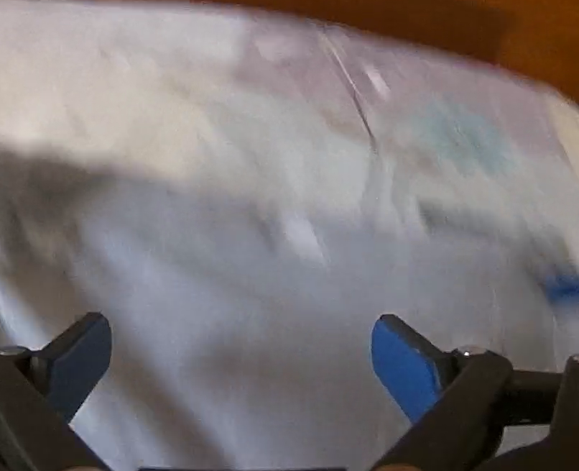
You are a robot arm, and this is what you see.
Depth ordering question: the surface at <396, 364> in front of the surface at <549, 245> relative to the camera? Yes.
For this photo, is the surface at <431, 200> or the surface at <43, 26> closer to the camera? The surface at <431, 200>.
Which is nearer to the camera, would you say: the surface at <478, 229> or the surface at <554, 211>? The surface at <478, 229>.
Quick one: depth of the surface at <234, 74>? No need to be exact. About 0.31 m.
